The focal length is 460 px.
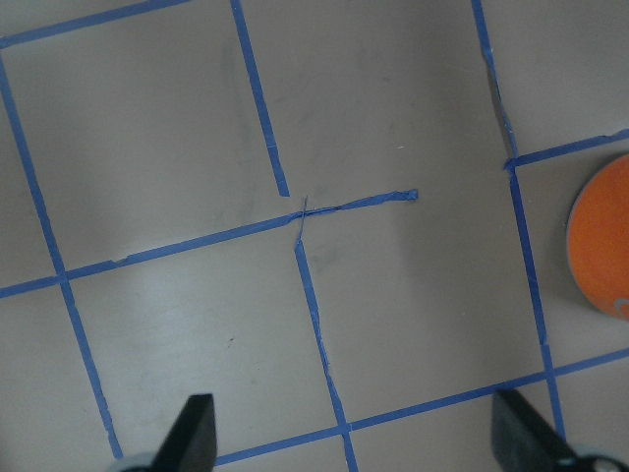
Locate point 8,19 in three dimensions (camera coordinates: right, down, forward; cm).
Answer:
(-30.0, -21.3, 44.1)

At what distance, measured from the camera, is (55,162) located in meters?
0.46

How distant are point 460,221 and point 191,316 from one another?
0.30m

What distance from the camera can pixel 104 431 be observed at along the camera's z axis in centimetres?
49.2

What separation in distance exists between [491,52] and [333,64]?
0.535 ft

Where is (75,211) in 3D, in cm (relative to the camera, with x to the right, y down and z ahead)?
(-24.5, -2.6, 46.5)

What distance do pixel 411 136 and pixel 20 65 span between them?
1.299 feet

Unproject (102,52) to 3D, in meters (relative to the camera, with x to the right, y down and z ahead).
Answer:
(-0.210, -0.183, 0.449)

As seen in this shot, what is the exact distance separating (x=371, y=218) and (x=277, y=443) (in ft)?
0.88

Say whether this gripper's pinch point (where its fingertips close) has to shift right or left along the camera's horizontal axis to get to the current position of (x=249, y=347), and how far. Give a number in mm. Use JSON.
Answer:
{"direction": "left", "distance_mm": 84}

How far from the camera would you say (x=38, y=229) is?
465 mm

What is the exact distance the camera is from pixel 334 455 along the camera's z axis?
508mm

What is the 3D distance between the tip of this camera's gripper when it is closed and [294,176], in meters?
0.34

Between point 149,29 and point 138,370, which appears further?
point 138,370

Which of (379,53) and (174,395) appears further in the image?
(174,395)

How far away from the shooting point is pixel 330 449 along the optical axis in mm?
507

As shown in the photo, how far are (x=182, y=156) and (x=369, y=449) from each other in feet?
1.24

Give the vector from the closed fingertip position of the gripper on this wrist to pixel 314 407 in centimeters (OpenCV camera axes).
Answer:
(-1.3, 12.9, 34.0)

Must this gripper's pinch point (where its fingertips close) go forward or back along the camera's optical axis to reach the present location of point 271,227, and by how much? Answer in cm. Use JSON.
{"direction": "forward", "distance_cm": 31.6}

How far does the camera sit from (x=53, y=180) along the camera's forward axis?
0.46 metres

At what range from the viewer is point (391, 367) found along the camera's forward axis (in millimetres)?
499

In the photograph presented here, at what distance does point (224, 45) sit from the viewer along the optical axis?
1.488 ft

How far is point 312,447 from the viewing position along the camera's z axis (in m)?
0.51

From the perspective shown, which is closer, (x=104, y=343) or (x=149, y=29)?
(x=149, y=29)

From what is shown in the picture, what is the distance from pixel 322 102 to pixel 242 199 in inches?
5.05
